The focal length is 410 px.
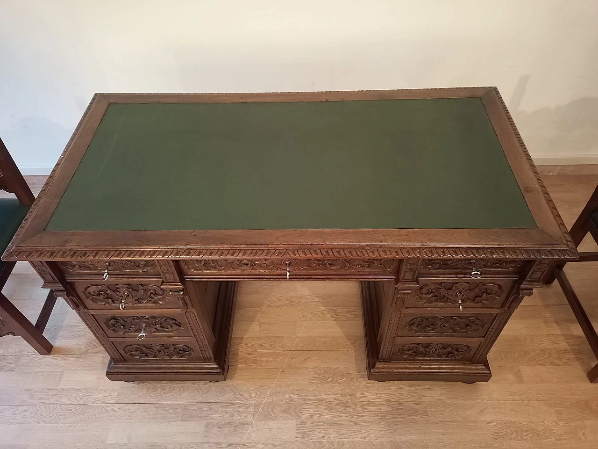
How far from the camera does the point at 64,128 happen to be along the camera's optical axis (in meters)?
1.95

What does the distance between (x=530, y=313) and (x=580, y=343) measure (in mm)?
197

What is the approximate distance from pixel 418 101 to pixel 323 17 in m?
0.53

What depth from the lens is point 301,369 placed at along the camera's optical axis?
153 cm

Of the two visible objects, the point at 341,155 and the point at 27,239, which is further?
the point at 341,155

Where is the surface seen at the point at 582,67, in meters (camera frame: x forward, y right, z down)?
(1.68, 1.18, -0.65)

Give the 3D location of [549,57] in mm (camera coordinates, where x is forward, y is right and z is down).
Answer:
(1655, 1020, -680)

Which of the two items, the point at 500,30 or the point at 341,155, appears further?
the point at 500,30

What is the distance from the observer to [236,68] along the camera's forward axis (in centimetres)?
170

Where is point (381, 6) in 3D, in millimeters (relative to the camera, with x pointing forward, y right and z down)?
(1508, 306, -806)

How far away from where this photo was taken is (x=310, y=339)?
1.61 metres

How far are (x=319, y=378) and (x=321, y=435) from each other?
190 mm

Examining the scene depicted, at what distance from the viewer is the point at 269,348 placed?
5.20 ft

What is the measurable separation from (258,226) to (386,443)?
0.90 metres

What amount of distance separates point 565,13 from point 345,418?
5.55ft

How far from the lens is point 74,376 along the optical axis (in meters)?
1.53

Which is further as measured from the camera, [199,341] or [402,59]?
[402,59]

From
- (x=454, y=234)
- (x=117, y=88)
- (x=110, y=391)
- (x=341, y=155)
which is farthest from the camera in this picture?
(x=117, y=88)

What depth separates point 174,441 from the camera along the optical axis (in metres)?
1.38

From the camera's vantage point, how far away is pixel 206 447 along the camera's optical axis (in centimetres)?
137

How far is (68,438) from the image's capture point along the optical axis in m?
1.39

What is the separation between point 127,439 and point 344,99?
1.35 metres

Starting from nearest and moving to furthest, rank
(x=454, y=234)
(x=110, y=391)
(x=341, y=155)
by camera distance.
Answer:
(x=454, y=234), (x=341, y=155), (x=110, y=391)
